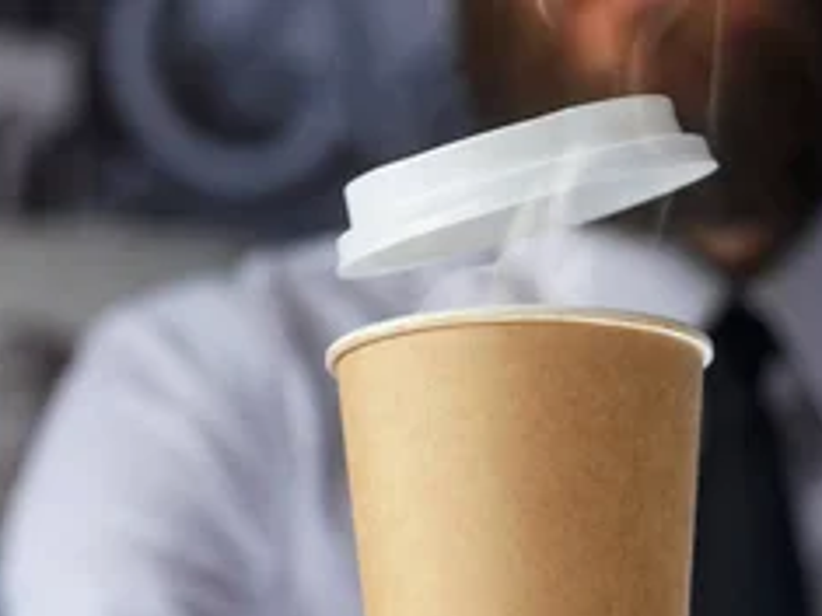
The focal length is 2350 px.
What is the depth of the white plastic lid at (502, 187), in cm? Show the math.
Edge pixels: (336, 270), (706, 142)
True size ≈ 10.5 cm
Apparent size = √((706 − 336)² + (270 − 142)²) = 392 px
Depth = focal length × true size ÷ apparent size = 2350 × 10.5 ÷ 392 = 62.9 cm
